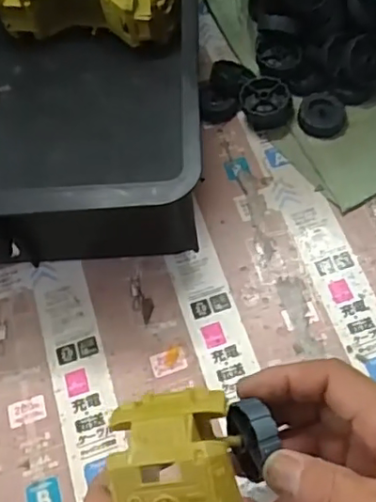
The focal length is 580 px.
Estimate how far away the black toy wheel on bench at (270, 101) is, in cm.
47.6
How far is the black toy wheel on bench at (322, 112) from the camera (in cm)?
47.9
